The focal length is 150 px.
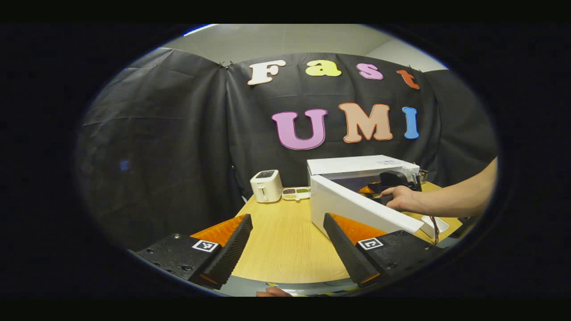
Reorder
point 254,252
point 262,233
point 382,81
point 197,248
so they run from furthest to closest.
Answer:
point 382,81, point 262,233, point 254,252, point 197,248

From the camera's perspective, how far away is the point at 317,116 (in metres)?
0.717

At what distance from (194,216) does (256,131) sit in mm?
625

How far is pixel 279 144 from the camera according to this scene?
78.1 cm

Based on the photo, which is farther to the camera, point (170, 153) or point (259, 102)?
point (259, 102)

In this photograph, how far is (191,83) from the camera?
0.515 meters

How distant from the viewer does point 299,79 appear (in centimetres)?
66.2

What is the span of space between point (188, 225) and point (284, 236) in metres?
0.490

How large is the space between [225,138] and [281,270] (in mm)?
769

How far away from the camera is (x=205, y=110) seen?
2.086ft

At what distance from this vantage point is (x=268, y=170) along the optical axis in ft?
2.707

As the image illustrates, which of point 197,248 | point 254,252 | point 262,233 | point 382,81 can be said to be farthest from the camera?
point 382,81

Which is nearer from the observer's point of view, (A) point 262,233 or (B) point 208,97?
(A) point 262,233

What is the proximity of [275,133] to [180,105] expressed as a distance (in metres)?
0.544

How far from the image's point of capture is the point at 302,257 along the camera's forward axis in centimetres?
32.1

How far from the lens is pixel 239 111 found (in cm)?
74.5

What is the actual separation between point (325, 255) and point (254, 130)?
0.743m

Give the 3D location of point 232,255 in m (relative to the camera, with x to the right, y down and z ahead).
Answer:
(-0.041, 0.080, 0.082)

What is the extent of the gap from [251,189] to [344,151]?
2.007 ft

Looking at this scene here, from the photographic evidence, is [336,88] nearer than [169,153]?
No

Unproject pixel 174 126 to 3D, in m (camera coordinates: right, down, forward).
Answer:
(-0.519, -0.197, 0.489)

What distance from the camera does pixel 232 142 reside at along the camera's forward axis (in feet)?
2.566

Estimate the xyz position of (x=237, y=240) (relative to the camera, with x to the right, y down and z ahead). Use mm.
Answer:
(-40, 73, 97)
